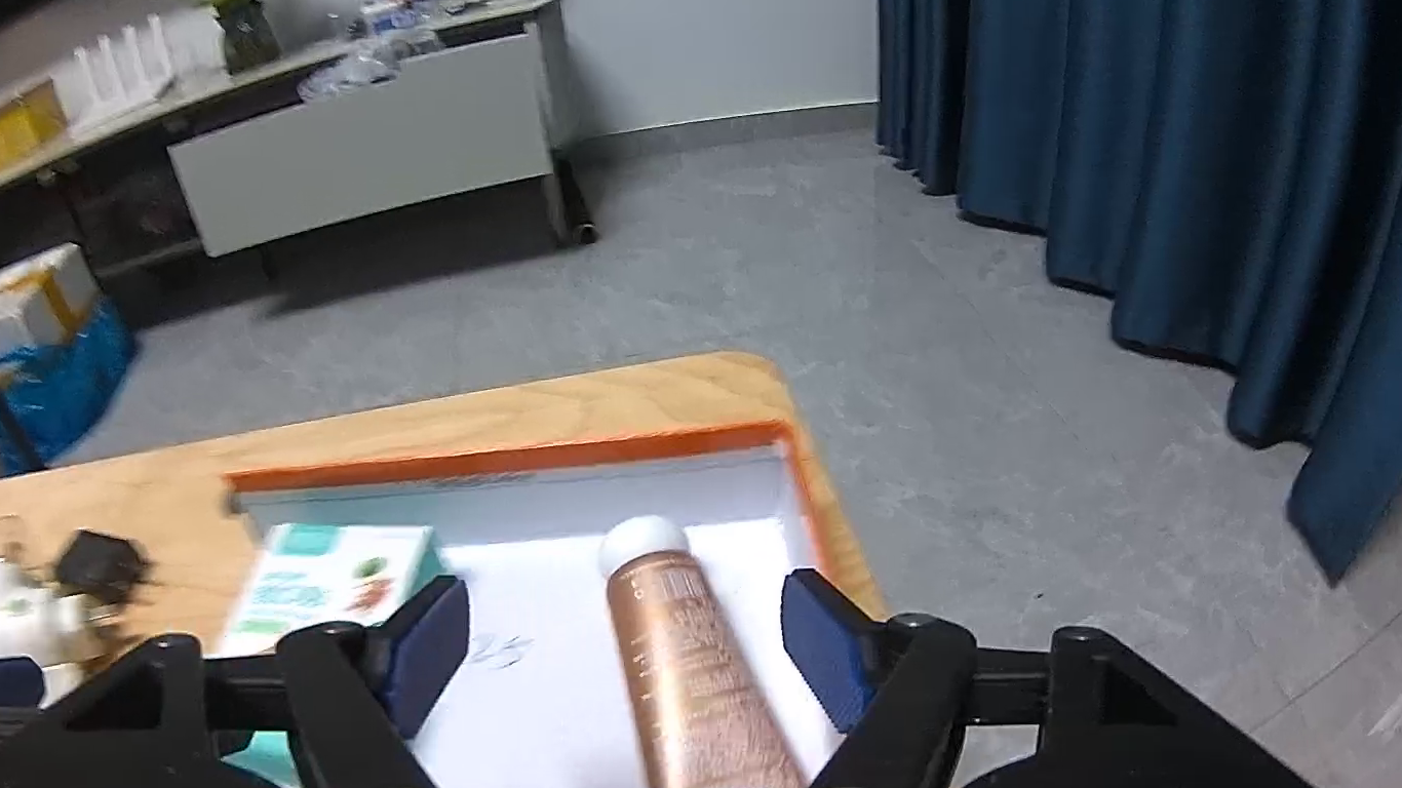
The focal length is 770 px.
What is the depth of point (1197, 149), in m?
0.751
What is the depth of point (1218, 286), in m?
0.835
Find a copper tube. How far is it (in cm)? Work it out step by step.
Pixel: (692, 661)
Edges: (629, 703), (741, 647)
Size in pixels = sqrt((741 - 629)^2 + (703 - 647)^2) = 125 px
Physical size ≈ 4.0 cm
Depth = focal length * physical size / size in pixels = 770 * 4.0 / 125 = 24.6 cm
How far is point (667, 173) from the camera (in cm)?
160.6
